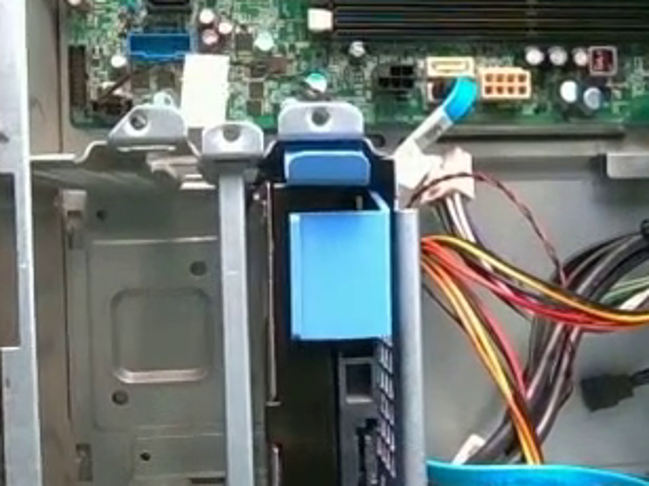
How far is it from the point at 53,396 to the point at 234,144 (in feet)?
0.496

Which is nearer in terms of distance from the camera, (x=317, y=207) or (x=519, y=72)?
(x=317, y=207)

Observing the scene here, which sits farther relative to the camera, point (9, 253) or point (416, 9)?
point (416, 9)

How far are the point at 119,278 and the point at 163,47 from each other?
8.8 centimetres

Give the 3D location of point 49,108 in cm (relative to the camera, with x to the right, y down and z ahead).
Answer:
(-9.0, -4.4, 27.4)

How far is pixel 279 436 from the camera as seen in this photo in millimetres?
173

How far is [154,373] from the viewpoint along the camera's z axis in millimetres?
318

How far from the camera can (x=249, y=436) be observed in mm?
172

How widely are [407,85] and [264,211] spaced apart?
145mm

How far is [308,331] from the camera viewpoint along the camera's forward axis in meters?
0.168

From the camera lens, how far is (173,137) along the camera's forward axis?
0.163 m

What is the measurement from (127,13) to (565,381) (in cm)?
19.8

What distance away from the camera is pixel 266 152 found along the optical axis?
0.552 feet

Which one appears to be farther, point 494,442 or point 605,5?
point 605,5

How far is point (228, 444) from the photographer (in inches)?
6.75

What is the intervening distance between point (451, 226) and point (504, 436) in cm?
8.1

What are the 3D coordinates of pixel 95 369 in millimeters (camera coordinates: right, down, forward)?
(-86, 48, 316)

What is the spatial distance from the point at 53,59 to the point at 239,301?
15.9cm

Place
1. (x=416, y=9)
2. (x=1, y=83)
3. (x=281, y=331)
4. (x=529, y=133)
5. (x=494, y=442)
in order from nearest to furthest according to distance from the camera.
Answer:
(x=1, y=83)
(x=281, y=331)
(x=494, y=442)
(x=416, y=9)
(x=529, y=133)

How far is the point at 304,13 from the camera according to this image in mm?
304

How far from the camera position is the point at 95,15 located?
11.65 inches

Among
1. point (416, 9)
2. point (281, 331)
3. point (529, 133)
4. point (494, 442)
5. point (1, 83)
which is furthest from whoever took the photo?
point (529, 133)

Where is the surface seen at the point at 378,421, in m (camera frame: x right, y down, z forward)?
(0.011, 0.038, 0.176)
